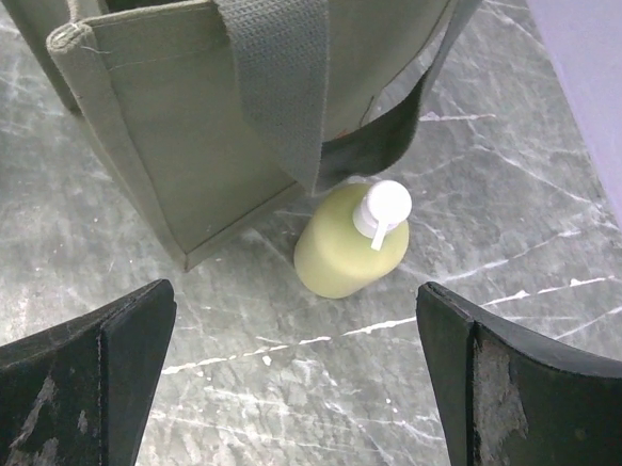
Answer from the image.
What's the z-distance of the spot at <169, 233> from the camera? Estimated at 13.8 inches.
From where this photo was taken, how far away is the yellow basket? I don't see the yellow basket anywhere in the frame.
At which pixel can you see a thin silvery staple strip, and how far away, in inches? I can't find the thin silvery staple strip in this picture.
